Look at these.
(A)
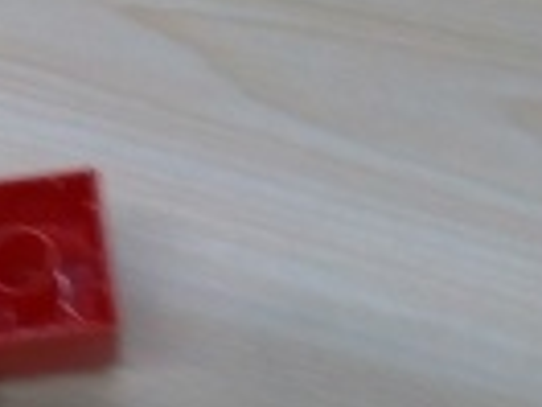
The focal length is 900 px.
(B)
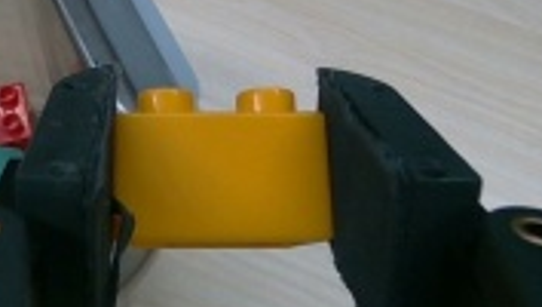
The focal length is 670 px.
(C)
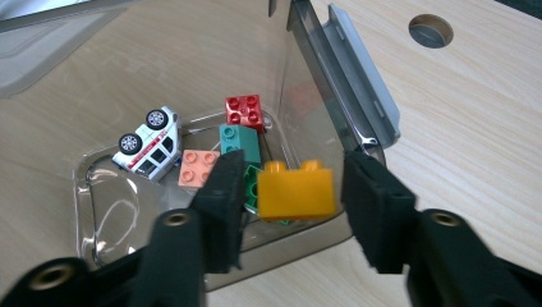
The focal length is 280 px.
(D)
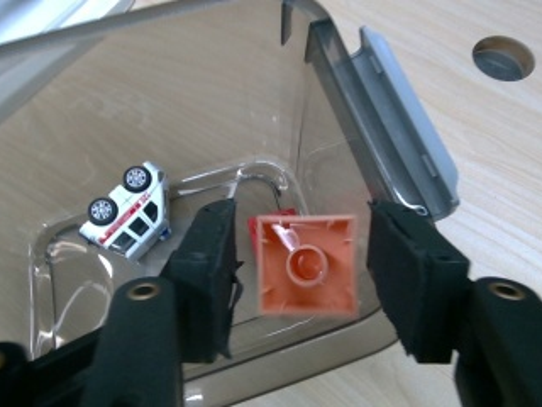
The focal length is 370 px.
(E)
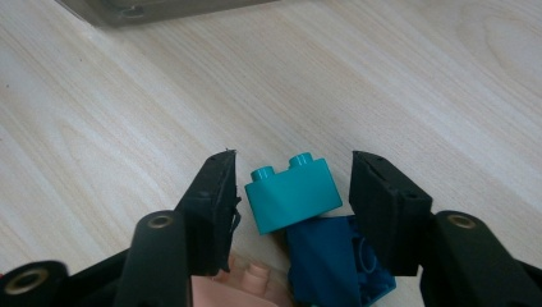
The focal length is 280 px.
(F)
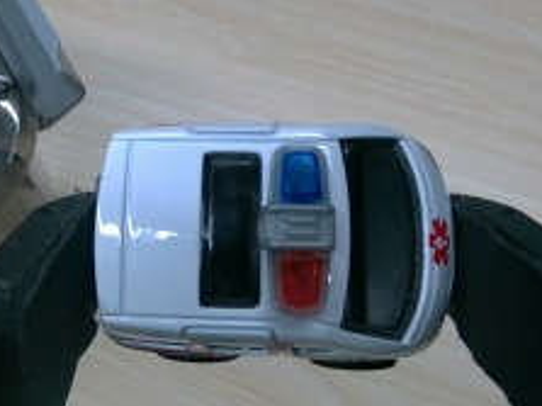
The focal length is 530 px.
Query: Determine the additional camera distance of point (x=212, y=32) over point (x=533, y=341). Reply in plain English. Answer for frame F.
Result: That's about 0.254 meters.
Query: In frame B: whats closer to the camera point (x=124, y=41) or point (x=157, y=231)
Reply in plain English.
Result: Point (x=157, y=231) sits closer.
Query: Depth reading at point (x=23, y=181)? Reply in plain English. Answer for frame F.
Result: I'd estimate 0.145 meters.
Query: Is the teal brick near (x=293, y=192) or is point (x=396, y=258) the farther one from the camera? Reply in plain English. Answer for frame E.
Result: The teal brick near (x=293, y=192), by depth.
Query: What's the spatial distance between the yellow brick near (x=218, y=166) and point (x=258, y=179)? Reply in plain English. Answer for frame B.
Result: Straight line: 0.006 meters.
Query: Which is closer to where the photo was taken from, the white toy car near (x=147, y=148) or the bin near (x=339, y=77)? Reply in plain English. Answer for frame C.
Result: The bin is nearer the lens.
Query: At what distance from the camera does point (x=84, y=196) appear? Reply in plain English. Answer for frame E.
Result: 0.136 meters or so.
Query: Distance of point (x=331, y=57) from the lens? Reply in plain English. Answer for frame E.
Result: 0.145 meters, roughly.
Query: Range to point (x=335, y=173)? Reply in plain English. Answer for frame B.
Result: It's roughly 0.095 meters from the lens.
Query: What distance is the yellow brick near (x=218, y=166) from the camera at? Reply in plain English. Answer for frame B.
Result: About 0.094 meters from the camera.
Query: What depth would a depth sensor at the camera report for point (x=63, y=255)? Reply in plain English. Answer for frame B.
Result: Depth: 0.072 meters.
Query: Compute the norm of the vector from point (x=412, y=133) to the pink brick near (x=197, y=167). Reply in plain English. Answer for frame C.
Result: About 0.205 meters apart.
